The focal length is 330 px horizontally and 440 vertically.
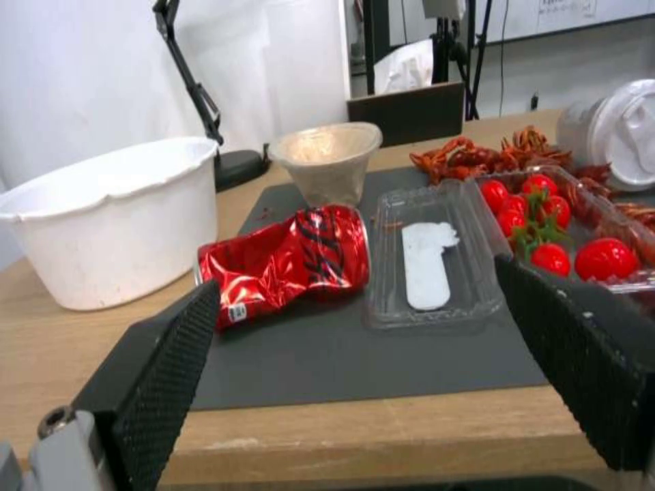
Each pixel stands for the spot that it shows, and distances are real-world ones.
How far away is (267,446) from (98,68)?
851 millimetres

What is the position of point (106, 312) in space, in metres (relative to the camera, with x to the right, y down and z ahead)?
(-0.224, 0.049, 0.339)

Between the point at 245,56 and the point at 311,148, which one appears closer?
the point at 311,148

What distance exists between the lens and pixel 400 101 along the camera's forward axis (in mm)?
649

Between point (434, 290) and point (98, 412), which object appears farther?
point (434, 290)

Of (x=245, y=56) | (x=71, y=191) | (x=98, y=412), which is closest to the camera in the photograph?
(x=98, y=412)

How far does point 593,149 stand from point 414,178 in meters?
0.213

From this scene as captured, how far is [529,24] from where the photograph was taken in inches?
87.65

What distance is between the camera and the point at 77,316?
34.1cm

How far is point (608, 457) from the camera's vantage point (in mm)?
74

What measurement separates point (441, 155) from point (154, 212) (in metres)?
0.373

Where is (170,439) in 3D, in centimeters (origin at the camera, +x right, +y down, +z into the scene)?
(-4.1, 3.7, 8.7)

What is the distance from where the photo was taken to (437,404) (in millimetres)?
197

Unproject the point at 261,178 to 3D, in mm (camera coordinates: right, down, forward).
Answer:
(-123, -100, 639)

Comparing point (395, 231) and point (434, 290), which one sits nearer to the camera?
point (434, 290)

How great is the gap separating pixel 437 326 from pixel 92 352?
0.954 ft

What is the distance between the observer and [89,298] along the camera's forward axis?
0.332 m

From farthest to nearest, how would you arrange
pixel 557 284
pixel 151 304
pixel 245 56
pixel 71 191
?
1. pixel 245 56
2. pixel 71 191
3. pixel 151 304
4. pixel 557 284

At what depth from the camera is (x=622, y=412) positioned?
0.069 meters

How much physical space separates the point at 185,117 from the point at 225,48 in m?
0.158

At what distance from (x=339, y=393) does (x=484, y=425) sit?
84 mm

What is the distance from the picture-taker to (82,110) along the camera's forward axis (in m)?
0.797

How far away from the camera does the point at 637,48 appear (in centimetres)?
246.3
